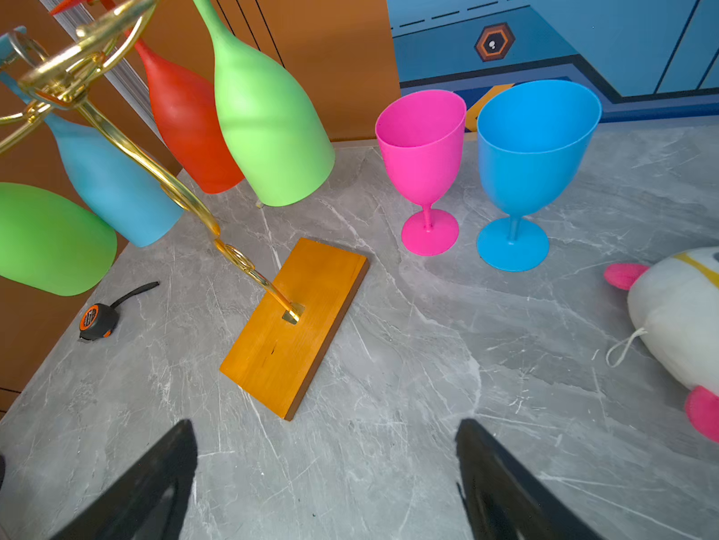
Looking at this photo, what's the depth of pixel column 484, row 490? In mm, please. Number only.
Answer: 85
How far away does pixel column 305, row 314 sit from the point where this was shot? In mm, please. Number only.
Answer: 391
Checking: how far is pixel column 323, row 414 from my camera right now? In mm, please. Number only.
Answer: 344
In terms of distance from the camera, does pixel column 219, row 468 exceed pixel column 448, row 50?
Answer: no
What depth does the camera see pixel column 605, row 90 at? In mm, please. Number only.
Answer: 439
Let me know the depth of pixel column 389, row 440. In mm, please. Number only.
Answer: 316
